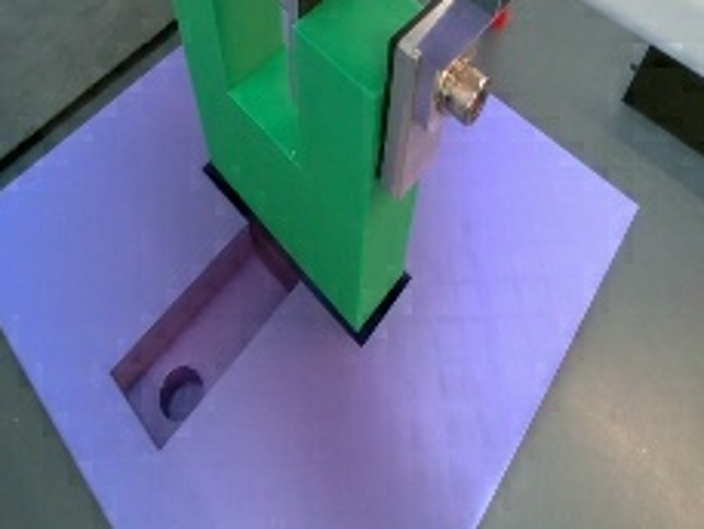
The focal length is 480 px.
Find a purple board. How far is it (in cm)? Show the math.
Pixel: (502, 346)
Opposite edges: (5, 191), (513, 446)
Apparent size = √((513 - 5)² + (446 - 191)²) = 568 px
Physical size ≈ 24.1 cm
Distance = focal length × physical size / apparent size = 480 × 24.1 / 568 = 20.4 cm
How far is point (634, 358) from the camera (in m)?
0.249
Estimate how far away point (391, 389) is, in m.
0.188
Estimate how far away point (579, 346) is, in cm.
25.2
